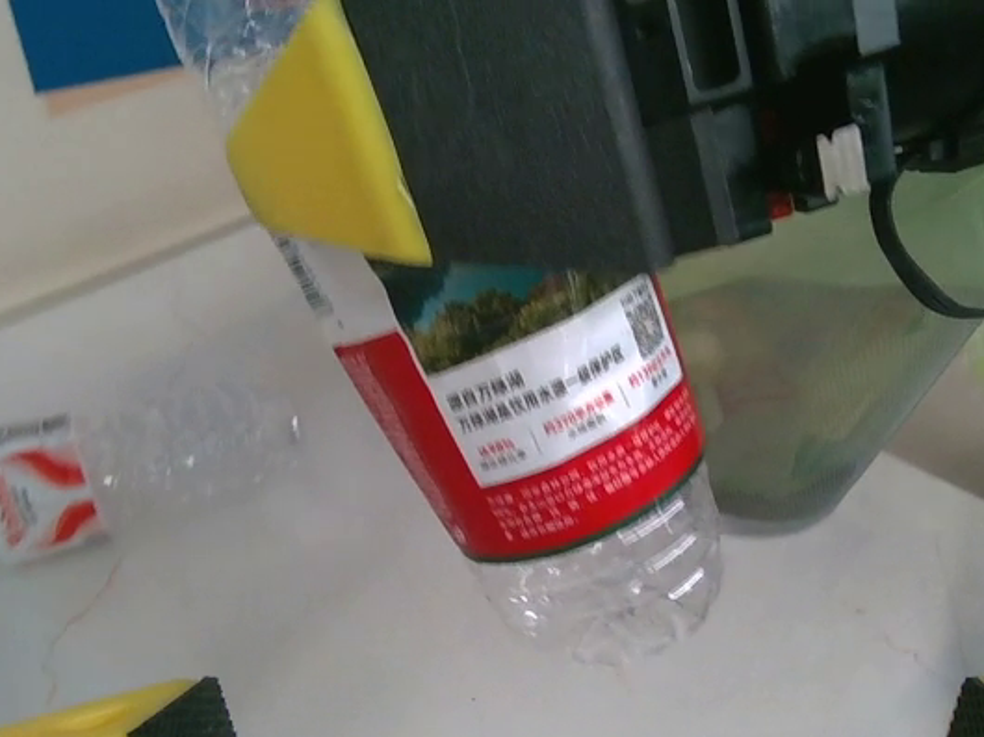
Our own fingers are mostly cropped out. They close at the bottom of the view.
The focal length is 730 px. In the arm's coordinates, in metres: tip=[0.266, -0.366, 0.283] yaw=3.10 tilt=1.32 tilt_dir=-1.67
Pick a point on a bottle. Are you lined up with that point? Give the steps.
Bottle: at (528, 394)
Spot straight below the gripper: below the image
Offset right in the image ≈ -0.012 m
Offset up in the image ≈ 0.061 m
Image right, in the arm's axes = (cos(yaw), sin(yaw)) = (cos(3.10), sin(3.10)) = (-0.999, 0.042)
Image up, in the arm's axes = (-sin(yaw), cos(yaw)) = (-0.042, -0.999)
Move = offset right × image right + offset up × image up = -0.012 × (-0.999, 0.042) + 0.061 × (-0.042, -0.999) = (0.009, -0.061) m
Target = tip + move = (0.266, -0.366) + (0.009, -0.061) = (0.275, -0.427) m
Length of the move = √(0.009² + (-0.061)²) = 0.062 m
Lined up (within 0.02 m)? 0.062 ≥ 0.02, so no
